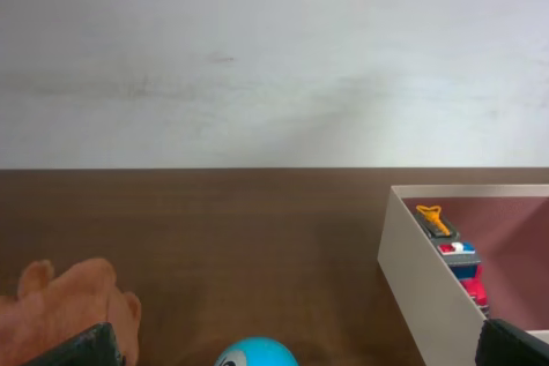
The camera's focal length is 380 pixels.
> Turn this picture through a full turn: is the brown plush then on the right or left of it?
Left.
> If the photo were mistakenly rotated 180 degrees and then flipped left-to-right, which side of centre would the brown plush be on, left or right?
Left.
